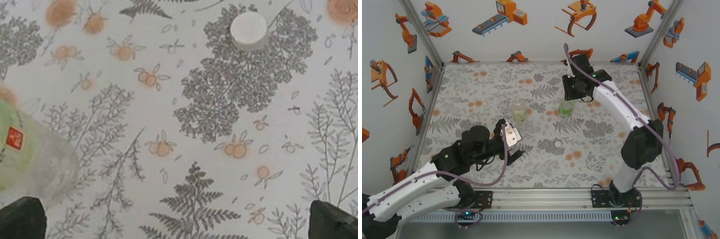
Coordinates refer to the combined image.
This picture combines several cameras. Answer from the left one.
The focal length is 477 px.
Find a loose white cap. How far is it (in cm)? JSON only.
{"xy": [249, 29], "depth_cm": 37.2}
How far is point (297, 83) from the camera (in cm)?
36.2
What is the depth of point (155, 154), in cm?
37.7
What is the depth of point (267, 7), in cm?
38.6
